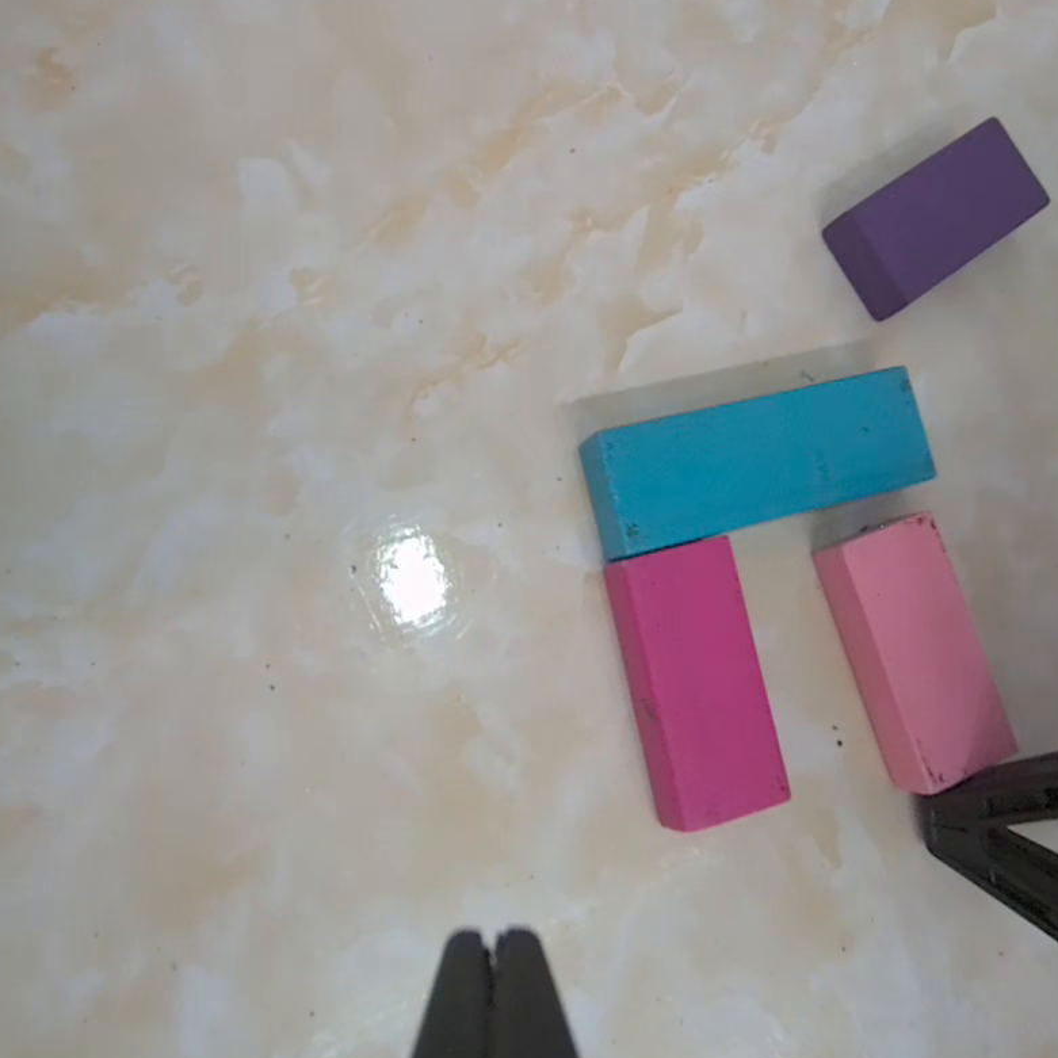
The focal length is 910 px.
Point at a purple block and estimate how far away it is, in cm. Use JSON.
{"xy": [929, 224], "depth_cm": 25.2}
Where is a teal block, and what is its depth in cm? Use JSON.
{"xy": [713, 472], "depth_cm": 22.4}
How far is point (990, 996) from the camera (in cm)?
23.1
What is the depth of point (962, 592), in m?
0.23
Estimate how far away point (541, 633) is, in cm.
22.3
